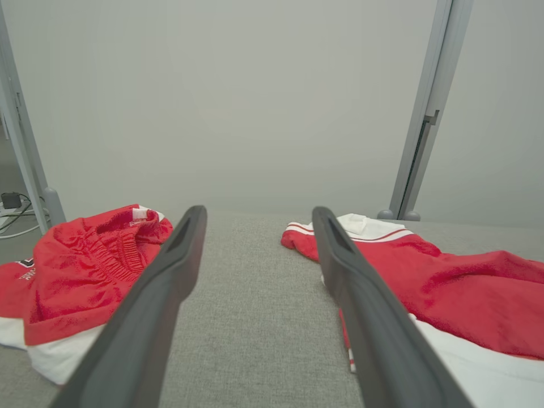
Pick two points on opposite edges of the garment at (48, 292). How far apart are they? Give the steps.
Real span ≈ 18.0 cm
Edges: (10, 345), (106, 212)
Span in pixels = √((106 − 10)² + (345 − 212)²) = 164 px
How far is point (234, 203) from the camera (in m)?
0.762
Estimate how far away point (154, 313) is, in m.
0.063
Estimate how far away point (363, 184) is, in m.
0.712
